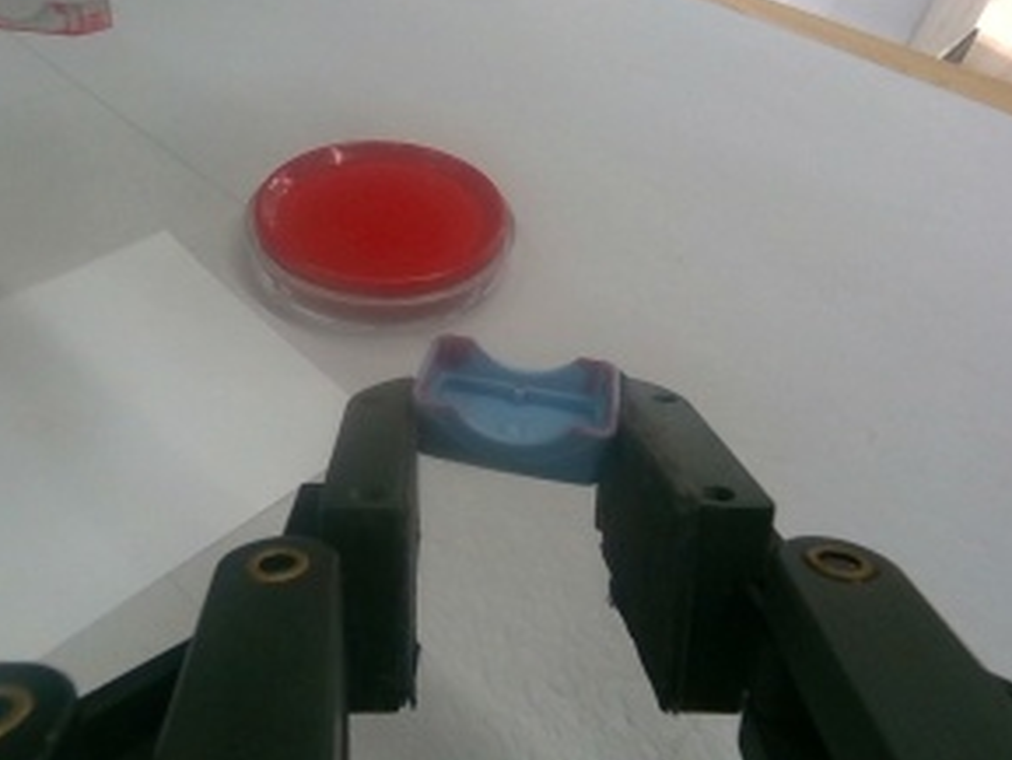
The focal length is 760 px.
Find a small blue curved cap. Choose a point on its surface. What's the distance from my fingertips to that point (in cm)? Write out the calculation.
Where the fingertips would meet: at (503, 442), depth ≈ 11.2 cm
Small blue curved cap: at (513, 422), depth ≈ 8.1 cm
Ahead = object depth - fingertip depth = 8.1 - 11.2 = -3.1 cm
Right of the fingertips ≈ -0.1 cm
Down from the fingertips ≈ -0.4 cm
Straight-line distance = √(ahead² + right² + down²) = √((-3.1)² + (-0.1)² + (-0.4)²) = 3.1 cm
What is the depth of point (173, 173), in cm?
25.7
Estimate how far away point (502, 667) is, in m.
0.150
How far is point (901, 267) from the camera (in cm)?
25.1
